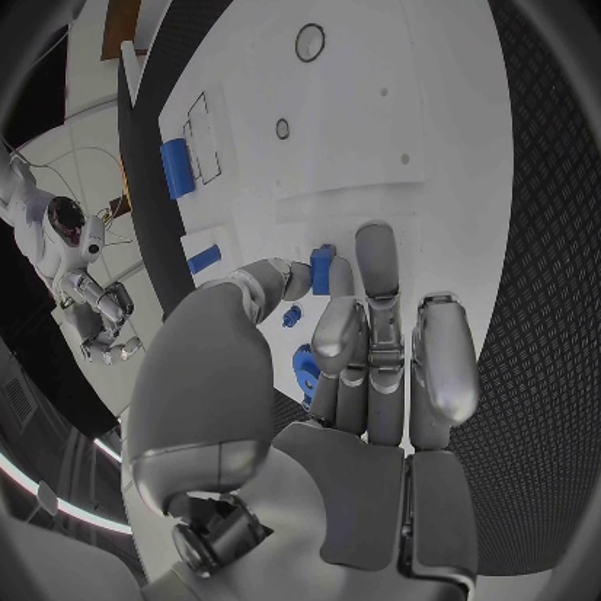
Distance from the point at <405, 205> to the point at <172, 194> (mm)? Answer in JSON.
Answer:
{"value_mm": 249}
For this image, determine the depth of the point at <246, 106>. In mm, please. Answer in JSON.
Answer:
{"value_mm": 131}
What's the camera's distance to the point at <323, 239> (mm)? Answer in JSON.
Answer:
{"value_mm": 135}
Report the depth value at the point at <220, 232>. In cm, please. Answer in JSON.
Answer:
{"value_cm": 20.1}
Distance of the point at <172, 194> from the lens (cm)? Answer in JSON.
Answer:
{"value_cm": 20.5}
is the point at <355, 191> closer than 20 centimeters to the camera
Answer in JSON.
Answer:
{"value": true}
